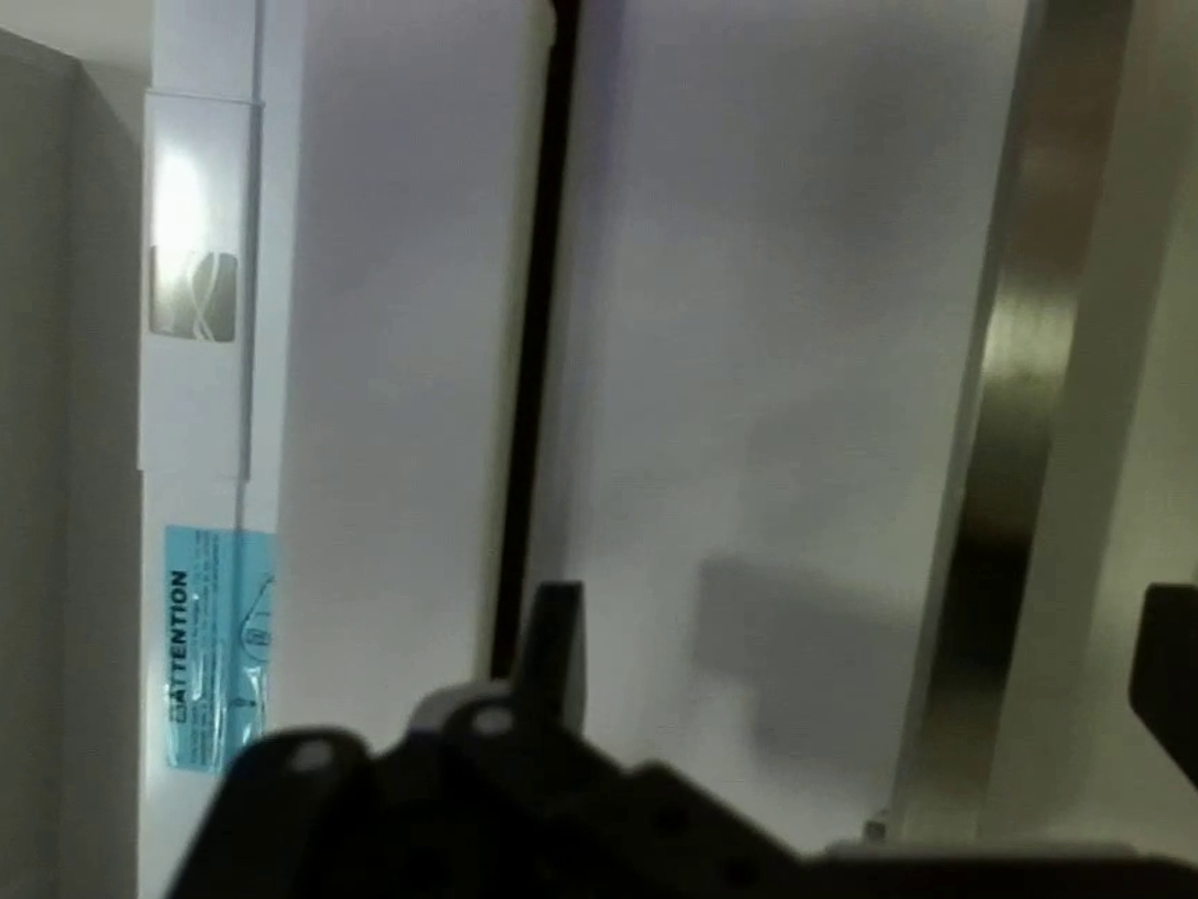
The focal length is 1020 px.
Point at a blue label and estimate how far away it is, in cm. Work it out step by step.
Position in the image: (219, 558)
Opposite edges: (207, 771), (220, 531)
Apparent span = sqrt((220 - 207)**2 + (771 - 531)**2) = 240 px
True span ~ 9.1 cm
Distance from the camera = focal length * true span / apparent span = 1020 * 9.1 / 240 = 38.7 cm
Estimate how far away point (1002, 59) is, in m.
0.15
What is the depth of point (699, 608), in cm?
17.5
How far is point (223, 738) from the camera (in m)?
0.37
